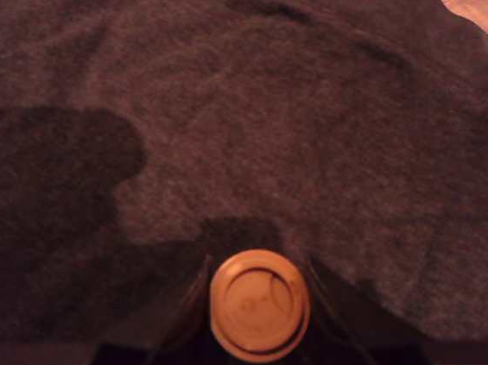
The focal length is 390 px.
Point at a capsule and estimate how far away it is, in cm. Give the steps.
Pixel: (259, 306)
Endpoints: (259, 249), (259, 362)
Apparent size = 362 - 249 = 113 px
True size: about 2.8 cm
Depth = focal length * true size / apparent size = 390 * 2.8 / 113 = 9.7 cm
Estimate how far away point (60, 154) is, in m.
0.157
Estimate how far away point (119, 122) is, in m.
0.167
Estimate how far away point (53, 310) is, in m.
0.132
